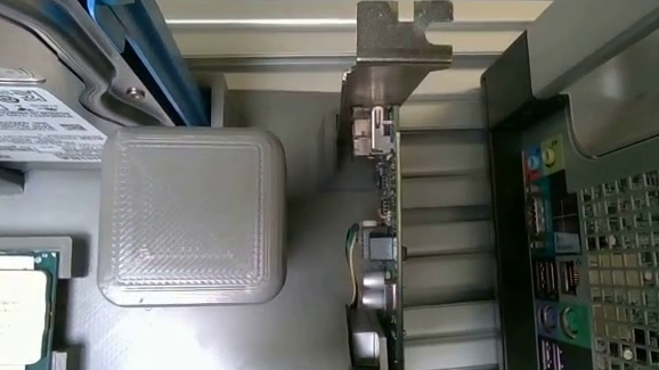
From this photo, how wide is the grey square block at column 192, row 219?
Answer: The estimated width of the grey square block at column 192, row 219 is 2.8 cm.
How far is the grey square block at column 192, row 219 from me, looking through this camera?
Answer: Measured from the camera, the grey square block at column 192, row 219 is 6.7 cm away.
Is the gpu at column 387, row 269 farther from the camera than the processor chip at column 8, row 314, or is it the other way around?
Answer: Of the gpu at column 387, row 269 and the processor chip at column 8, row 314, the camera is farther from the processor chip.
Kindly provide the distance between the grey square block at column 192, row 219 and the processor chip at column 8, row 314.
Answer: Between the grey square block at column 192, row 219 and the processor chip at column 8, row 314, the distance is 16.2 cm.
